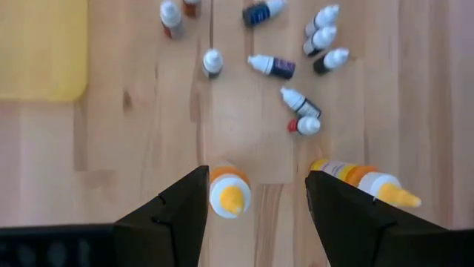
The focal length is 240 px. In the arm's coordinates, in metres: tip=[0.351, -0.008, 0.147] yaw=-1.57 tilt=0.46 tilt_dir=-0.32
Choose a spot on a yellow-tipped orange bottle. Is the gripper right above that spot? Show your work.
Yellow-tipped orange bottle: pixel (229, 192)
Spot straight below the gripper: (239, 169)
Offset right in the picture ~ -0.009 m
Offset up in the picture ~ -0.012 m
Picture right, in the arm's axes = (cos(yaw), sin(yaw)) = (cos(-1.57), sin(-1.57)) = (0.001, -1.000)
Picture up, in the arm's axes = (-sin(yaw), cos(yaw)) = (1.000, 0.001)
Move = offset right * picture right + offset up * picture up = -0.009 * (0.001, -1.000) + (-0.012) * (1.000, 0.001) = (-0.012, 0.009) m
Goal = tip + move = (0.351, -0.008) + (-0.012, 0.009) = (0.339, 0.001) m
Distance to move = sqrt((-0.012)**2 + 0.009**2) = 0.015 m
Lined up (within 0.02 m)? 0.015 < 0.02, so yes
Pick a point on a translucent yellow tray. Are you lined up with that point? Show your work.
Translucent yellow tray: pixel (43, 24)
Spot straight below the gripper: (239, 169)
Offset right in the picture ~ -0.175 m
Offset up in the picture ~ 0.133 m
Picture right, in the arm's axes = (cos(yaw), sin(yaw)) = (cos(-1.57), sin(-1.57)) = (0.001, -1.000)
Picture up, in the arm's axes = (-sin(yaw), cos(yaw)) = (1.000, 0.001)
Move = offset right * picture right + offset up * picture up = -0.175 * (0.001, -1.000) + 0.133 * (1.000, 0.001) = (0.133, 0.175) m
Goal = tip + move = (0.351, -0.008) + (0.133, 0.175) = (0.484, 0.167) m
Distance to move = sqrt(0.133**2 + 0.175**2) = 0.220 m
Lined up (within 0.02 m)? 0.220 >= 0.02, so no
